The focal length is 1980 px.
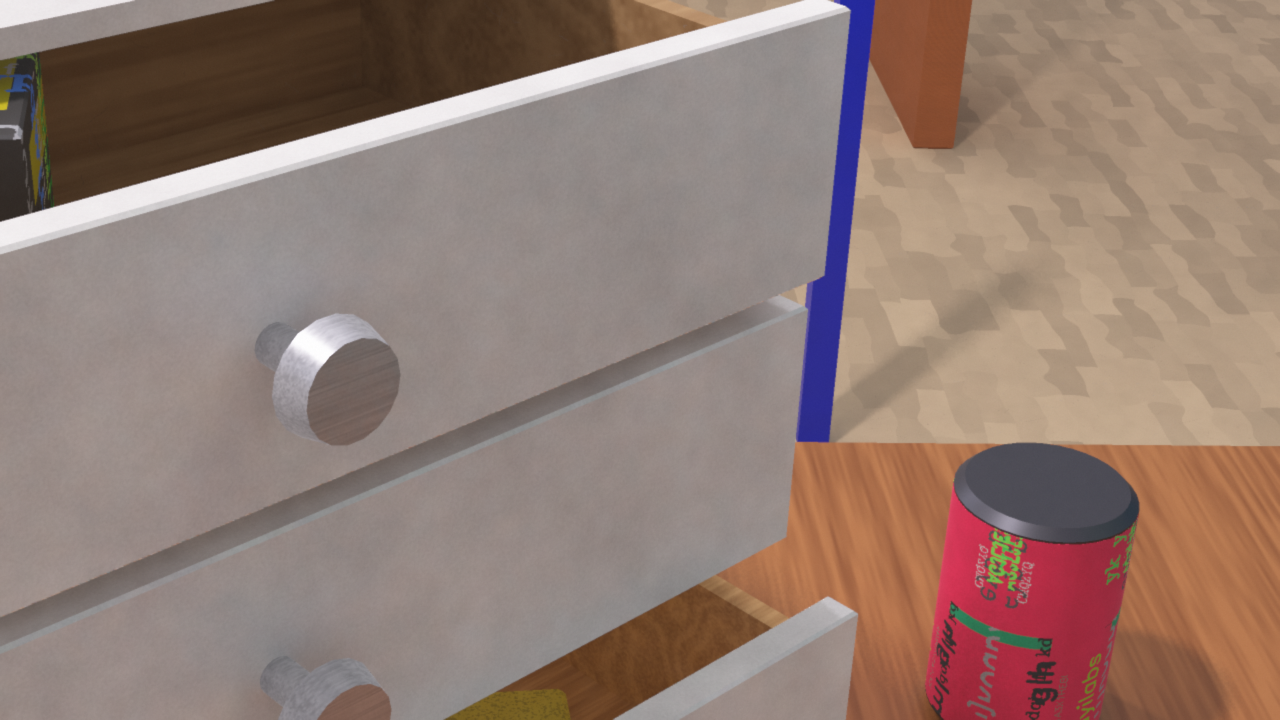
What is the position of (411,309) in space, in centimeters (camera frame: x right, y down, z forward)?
(-5.2, -1.1, 44.9)

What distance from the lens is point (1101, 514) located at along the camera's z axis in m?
0.777

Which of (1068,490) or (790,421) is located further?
(1068,490)

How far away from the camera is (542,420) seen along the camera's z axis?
504mm

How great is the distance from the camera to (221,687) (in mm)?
457

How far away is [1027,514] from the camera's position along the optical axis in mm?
775

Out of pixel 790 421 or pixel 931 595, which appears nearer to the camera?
pixel 790 421

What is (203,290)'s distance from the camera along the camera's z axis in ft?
1.329

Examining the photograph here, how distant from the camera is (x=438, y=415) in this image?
468mm

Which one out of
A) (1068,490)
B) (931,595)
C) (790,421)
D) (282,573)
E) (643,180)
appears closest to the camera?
(282,573)

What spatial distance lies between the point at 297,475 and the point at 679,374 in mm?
130

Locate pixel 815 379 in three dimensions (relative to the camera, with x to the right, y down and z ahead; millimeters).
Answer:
(204, 23, 2304)

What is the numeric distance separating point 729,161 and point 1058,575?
325mm

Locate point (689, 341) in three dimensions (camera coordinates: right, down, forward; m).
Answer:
(0.014, -0.005, 0.545)

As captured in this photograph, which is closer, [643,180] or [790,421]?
[643,180]

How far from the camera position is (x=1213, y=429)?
2.433 m

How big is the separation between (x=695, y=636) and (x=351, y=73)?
0.726ft

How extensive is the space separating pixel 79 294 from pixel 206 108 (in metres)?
0.261

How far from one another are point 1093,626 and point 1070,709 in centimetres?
4.0

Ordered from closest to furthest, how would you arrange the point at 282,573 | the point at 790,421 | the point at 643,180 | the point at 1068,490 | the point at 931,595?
the point at 282,573
the point at 643,180
the point at 790,421
the point at 1068,490
the point at 931,595

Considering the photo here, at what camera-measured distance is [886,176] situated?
10.209 feet

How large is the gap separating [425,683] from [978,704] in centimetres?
36.3

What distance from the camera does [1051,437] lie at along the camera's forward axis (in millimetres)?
2396
